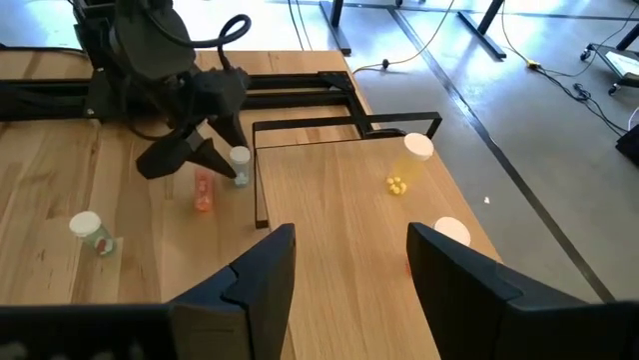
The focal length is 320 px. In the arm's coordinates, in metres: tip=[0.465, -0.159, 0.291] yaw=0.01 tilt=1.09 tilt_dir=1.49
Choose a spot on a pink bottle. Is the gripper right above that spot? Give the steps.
Pink bottle: pixel (203, 190)
Spot straight below the gripper: (305, 349)
Gap right in the picture ≈ -0.134 m
Gap up in the picture ≈ 0.218 m
Picture right, in the arm's axes = (cos(yaw), sin(yaw)) = (cos(0.01), sin(0.01)) = (1.000, 0.010)
Picture up, in the arm's axes = (-sin(yaw), cos(yaw)) = (-0.010, 1.000)
Move = gap right × picture right + gap up × picture up = -0.134 × (1.000, 0.010) + 0.218 × (-0.010, 1.000) = (-0.136, 0.217) m
Target = tip + move = (0.465, -0.159) + (-0.136, 0.217) = (0.329, 0.058) m
Distance to move = √((-0.136)² + 0.217²) = 0.256 m
Lined up (within 0.02 m)? 0.256 ≥ 0.02, so no
